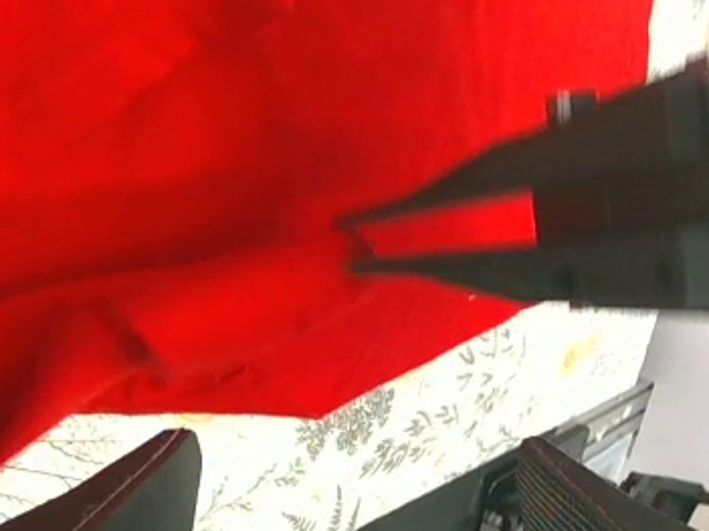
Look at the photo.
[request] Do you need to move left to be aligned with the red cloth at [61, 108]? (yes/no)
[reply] yes
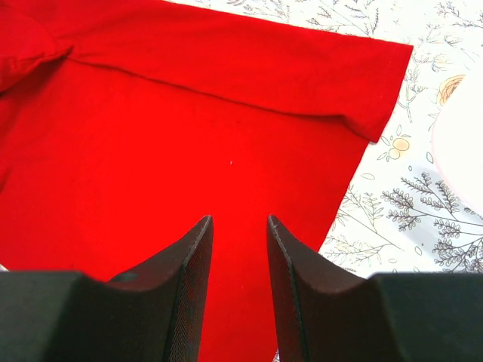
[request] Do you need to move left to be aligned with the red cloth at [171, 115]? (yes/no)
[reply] yes
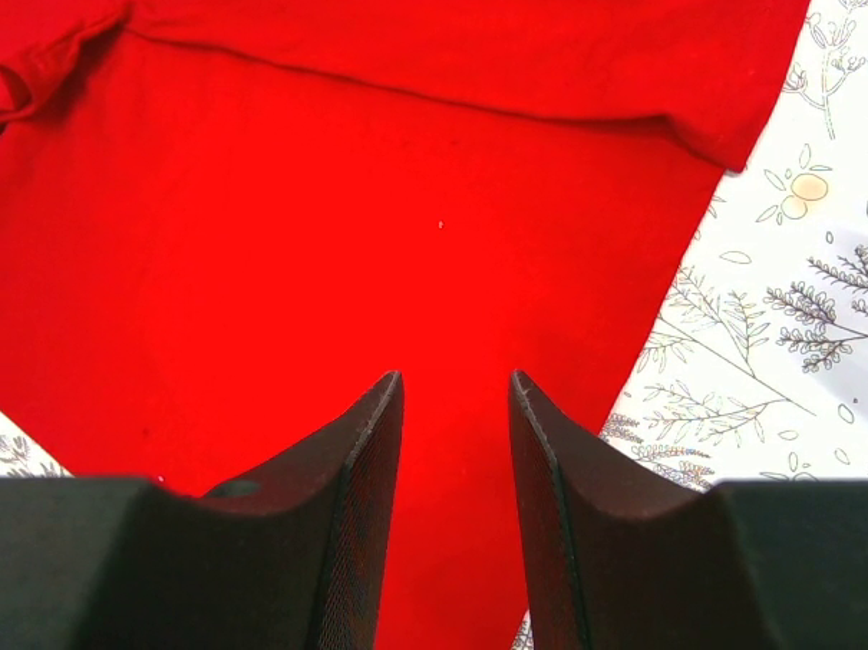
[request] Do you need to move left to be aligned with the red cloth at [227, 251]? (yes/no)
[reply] yes
